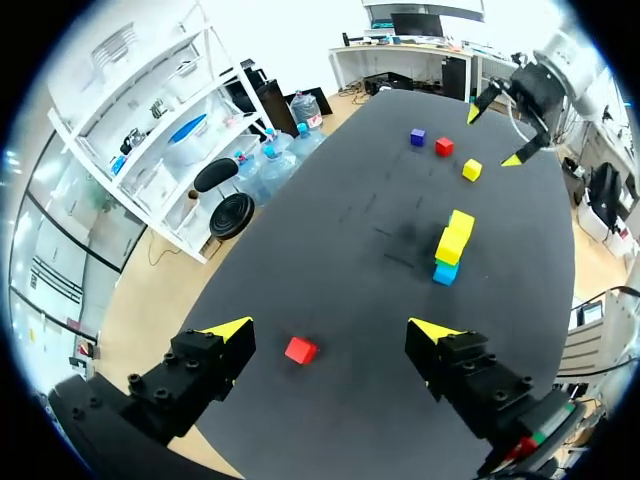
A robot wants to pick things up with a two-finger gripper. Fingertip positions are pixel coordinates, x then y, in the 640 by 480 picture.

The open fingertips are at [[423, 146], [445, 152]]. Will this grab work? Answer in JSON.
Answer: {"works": false, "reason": "finger_hits_object"}

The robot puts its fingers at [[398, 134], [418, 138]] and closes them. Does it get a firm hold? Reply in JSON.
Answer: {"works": false, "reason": "finger_hits_object"}

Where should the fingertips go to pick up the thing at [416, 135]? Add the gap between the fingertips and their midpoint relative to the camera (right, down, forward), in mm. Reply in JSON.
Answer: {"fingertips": [[408, 138], [428, 142]], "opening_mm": 54, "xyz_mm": [216, -252, 434]}

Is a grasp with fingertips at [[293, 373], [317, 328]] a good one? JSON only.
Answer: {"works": true}

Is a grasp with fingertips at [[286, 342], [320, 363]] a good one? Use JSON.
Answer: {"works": true}

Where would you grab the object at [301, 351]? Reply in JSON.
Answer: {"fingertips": [[298, 367], [309, 333]]}

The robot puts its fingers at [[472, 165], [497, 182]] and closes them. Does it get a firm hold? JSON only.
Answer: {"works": false, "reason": "slips"}

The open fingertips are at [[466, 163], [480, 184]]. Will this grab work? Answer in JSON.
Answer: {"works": true}

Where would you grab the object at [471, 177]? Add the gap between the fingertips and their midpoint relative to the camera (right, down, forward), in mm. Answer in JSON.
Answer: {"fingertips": [[456, 167], [481, 185]], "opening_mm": 68, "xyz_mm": [286, -140, 347]}

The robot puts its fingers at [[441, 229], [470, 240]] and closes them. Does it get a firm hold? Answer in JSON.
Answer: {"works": true}

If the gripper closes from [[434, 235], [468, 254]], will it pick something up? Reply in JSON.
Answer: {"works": true}

